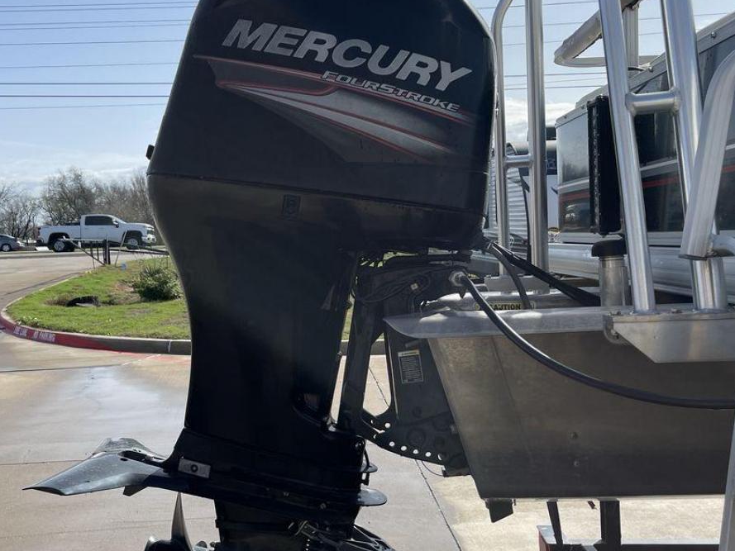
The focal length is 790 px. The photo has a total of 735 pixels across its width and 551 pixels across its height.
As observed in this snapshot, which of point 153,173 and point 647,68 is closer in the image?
point 153,173

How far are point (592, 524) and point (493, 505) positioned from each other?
230 cm

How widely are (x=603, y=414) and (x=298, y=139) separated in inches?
35.4

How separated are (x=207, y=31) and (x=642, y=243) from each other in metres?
1.09

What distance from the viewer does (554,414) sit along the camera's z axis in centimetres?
172

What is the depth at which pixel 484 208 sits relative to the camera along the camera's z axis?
2034mm

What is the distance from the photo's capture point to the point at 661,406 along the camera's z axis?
1.75 meters

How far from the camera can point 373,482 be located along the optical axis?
4.78 m

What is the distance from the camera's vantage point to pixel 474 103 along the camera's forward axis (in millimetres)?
1954

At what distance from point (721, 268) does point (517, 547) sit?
269 centimetres

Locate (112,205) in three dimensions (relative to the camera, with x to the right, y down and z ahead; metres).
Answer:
(-25.25, -6.94, 75.78)

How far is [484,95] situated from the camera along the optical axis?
6.52ft

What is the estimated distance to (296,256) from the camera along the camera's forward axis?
1818mm

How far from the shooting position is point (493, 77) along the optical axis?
79.3 inches

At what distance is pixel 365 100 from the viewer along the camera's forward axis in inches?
71.6

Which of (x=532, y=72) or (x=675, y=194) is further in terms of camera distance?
(x=675, y=194)

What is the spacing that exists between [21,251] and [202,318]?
169 feet

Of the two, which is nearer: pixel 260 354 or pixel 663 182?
pixel 260 354

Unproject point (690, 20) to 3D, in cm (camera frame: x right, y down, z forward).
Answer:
(59, -47, 149)

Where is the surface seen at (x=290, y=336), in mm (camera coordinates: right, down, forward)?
(-181, 143, 1839)

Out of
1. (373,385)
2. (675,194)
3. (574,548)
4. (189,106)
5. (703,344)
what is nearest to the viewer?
(703,344)

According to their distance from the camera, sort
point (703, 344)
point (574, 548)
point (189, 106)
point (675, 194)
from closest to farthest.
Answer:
point (703, 344)
point (189, 106)
point (574, 548)
point (675, 194)

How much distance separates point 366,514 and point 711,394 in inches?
112
